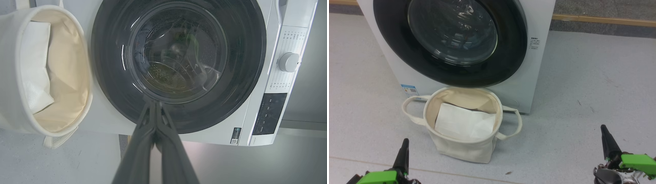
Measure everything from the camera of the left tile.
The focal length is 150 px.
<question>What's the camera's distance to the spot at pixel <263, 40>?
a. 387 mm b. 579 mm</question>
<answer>a</answer>
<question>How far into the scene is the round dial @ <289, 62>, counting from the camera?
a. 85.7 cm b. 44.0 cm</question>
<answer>b</answer>
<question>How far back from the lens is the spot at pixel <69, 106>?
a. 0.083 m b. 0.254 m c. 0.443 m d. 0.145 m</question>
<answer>c</answer>
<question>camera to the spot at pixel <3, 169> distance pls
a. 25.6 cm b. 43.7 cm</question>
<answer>b</answer>
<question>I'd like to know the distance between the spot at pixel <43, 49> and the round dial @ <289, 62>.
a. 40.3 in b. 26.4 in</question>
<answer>b</answer>
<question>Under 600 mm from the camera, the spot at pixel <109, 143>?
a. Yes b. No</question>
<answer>b</answer>
